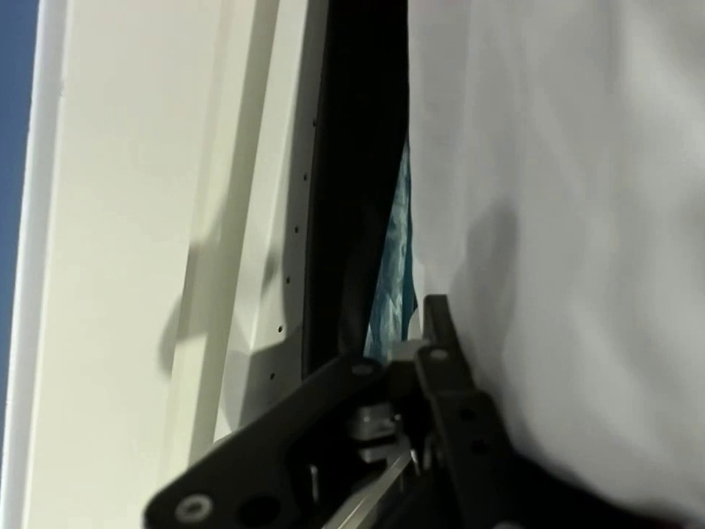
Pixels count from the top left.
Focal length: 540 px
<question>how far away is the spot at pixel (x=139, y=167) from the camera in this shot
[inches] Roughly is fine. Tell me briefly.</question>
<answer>The depth of the spot at pixel (x=139, y=167) is 10 inches.</answer>
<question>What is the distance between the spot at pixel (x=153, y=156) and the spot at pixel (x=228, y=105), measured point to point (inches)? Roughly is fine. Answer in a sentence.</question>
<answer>The Euclidean distance from the spot at pixel (x=153, y=156) to the spot at pixel (x=228, y=105) measures 2 inches.</answer>
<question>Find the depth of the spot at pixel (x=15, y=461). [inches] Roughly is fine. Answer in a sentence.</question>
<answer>The photo places the spot at pixel (x=15, y=461) at a depth of 10 inches.</answer>
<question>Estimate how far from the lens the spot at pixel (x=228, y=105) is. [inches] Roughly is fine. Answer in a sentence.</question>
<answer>In this image, the depth of the spot at pixel (x=228, y=105) is roughly 12 inches.</answer>
